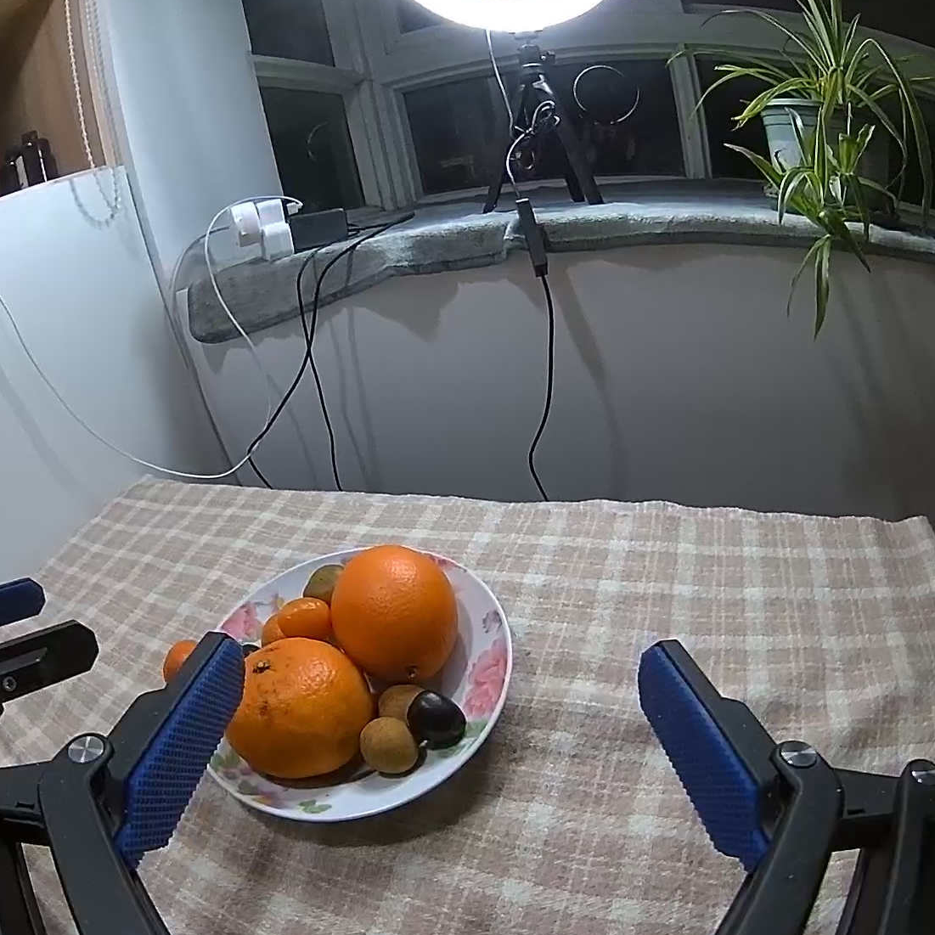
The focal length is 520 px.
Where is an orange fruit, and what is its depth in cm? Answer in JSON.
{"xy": [393, 611], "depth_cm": 23.9}
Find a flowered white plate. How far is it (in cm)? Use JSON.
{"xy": [474, 676], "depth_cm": 24.8}
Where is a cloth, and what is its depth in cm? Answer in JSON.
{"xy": [526, 914], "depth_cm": 15.9}
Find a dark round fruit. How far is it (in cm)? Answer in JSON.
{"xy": [436, 718], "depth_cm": 21.2}
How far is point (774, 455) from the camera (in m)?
0.442
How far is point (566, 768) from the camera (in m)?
0.218
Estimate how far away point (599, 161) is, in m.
0.987
